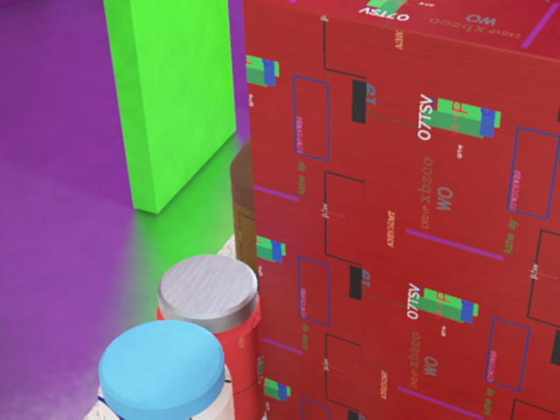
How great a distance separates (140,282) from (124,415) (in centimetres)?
130.6

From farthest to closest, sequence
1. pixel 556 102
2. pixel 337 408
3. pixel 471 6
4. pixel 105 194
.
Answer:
1. pixel 105 194
2. pixel 337 408
3. pixel 471 6
4. pixel 556 102

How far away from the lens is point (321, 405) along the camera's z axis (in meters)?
0.544

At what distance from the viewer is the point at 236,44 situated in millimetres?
2550

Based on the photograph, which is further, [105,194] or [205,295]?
[105,194]

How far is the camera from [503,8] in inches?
15.94

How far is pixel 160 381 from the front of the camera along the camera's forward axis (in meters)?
0.473

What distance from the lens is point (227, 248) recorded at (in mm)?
743

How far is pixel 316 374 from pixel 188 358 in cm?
8.1

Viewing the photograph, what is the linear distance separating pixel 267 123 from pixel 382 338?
4.95 inches

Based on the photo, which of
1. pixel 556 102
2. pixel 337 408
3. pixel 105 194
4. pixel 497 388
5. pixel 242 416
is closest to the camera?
pixel 556 102

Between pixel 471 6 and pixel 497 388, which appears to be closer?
pixel 471 6

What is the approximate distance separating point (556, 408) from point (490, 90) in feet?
0.542

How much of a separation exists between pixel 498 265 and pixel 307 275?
0.104 metres

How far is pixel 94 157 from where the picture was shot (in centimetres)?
211.6

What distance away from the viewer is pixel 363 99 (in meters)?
0.419

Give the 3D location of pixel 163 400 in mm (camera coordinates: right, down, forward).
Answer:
(-56, 91, 463)

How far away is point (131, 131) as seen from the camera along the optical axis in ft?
6.023

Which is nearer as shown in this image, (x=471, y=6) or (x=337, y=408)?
(x=471, y=6)

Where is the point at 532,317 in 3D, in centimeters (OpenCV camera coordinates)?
(11.3, 4.8, 43.6)

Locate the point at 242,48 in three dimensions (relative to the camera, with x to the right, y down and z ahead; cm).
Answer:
(-9.7, -42.0, 252.7)

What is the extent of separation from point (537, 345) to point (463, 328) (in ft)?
0.117

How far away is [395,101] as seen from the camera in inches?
16.17
